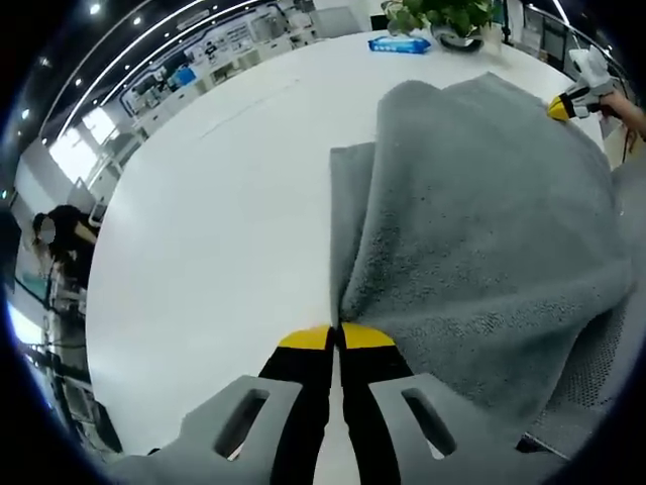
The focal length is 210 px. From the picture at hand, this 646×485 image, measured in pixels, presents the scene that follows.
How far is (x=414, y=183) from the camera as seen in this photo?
0.150 meters

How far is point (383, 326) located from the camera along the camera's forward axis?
0.378ft

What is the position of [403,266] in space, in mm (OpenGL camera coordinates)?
(46, -19, -129)

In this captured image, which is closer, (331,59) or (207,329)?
(207,329)

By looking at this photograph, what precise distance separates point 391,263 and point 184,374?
195mm

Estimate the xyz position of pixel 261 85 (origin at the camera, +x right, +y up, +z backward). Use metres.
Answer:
(-0.179, 0.390, -0.436)

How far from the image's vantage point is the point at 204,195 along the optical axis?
23.1 cm

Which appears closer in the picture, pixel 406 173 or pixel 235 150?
pixel 406 173

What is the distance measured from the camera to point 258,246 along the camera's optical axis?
0.561 feet

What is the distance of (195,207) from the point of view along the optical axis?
0.737 feet

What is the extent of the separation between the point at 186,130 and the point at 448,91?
1.962ft

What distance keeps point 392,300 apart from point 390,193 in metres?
0.075

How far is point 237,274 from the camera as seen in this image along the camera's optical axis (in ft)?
0.531

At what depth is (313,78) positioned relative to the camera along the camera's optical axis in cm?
36.6

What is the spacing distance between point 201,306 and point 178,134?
0.544 metres

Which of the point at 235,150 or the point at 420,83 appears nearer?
the point at 420,83

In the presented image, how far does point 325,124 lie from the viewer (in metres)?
0.242

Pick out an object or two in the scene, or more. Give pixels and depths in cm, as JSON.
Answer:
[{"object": "grey towel", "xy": [474, 223], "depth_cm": 12.8}, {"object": "white bench", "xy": [211, 212], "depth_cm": 21.0}]
